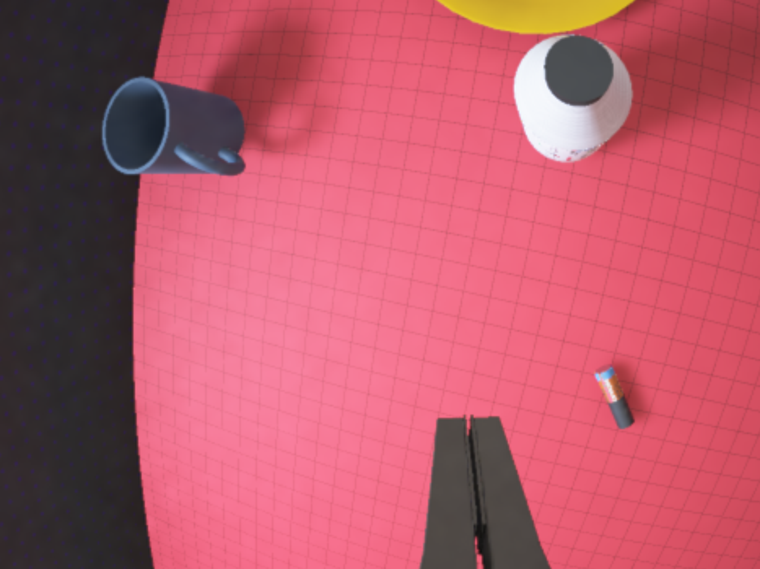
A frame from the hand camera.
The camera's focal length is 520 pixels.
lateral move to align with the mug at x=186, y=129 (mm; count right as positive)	-174
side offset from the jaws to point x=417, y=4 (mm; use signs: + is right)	-10
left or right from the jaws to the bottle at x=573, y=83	right
